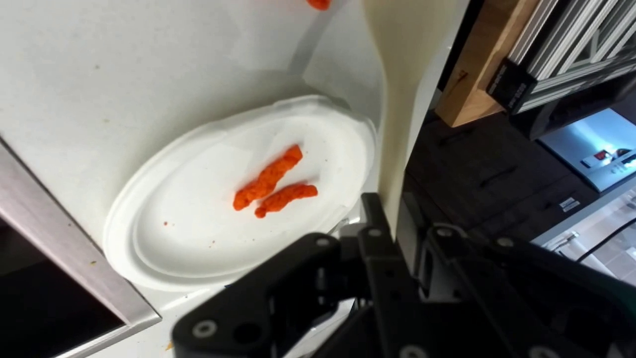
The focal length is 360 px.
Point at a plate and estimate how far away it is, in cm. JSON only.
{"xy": [184, 219], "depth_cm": 19.0}
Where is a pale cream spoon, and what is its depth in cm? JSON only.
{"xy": [397, 100], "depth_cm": 14.9}
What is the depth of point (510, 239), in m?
0.120
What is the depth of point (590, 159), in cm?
175.4
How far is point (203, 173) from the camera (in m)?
0.171
